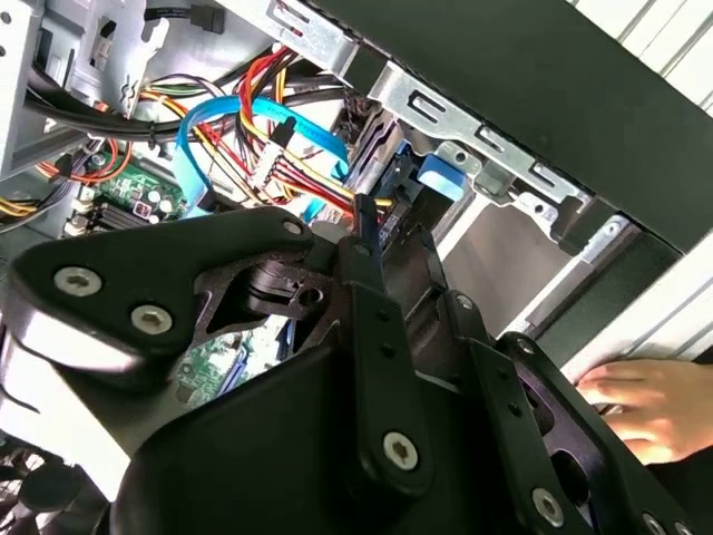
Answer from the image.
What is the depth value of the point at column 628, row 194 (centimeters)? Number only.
14.3
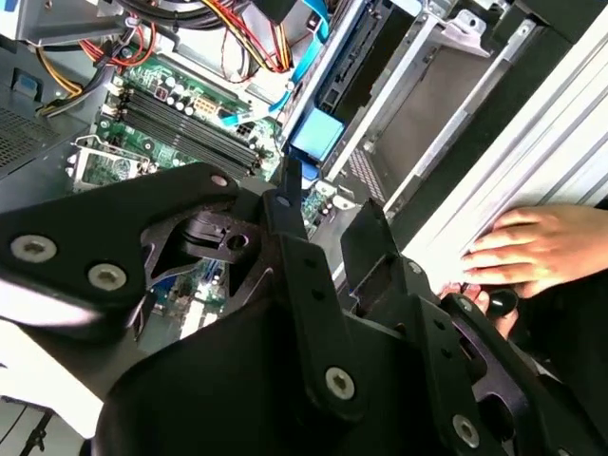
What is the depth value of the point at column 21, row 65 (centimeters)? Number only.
34.1
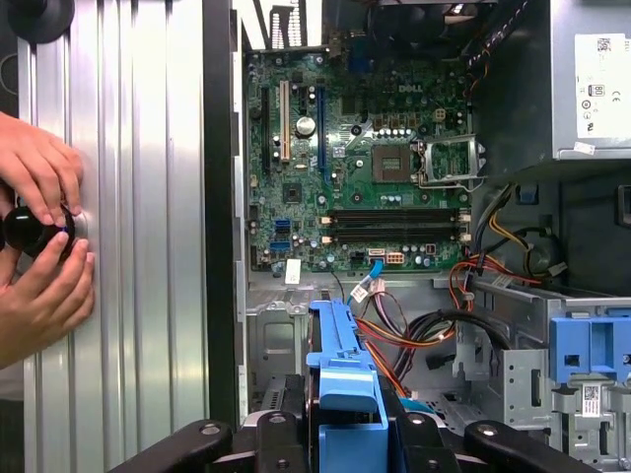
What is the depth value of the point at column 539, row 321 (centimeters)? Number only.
29.9
